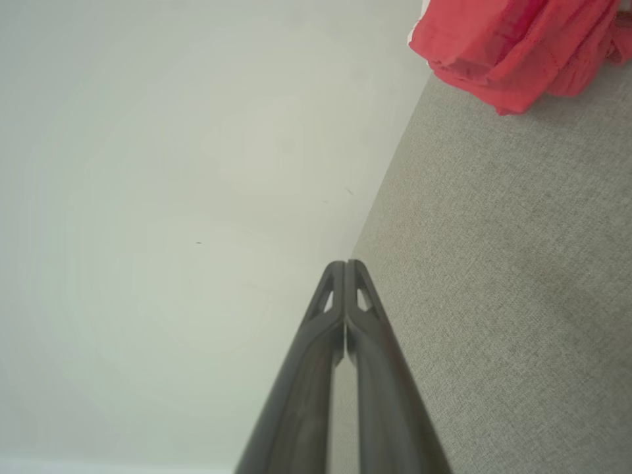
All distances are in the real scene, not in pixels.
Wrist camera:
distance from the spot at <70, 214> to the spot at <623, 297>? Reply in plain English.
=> Looks like 603 millimeters.
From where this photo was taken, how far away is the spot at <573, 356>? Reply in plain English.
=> It's about 129 millimeters away.
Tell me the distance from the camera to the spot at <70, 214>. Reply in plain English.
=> It's roughly 490 millimeters from the lens.
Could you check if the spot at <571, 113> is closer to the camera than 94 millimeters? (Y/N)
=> N
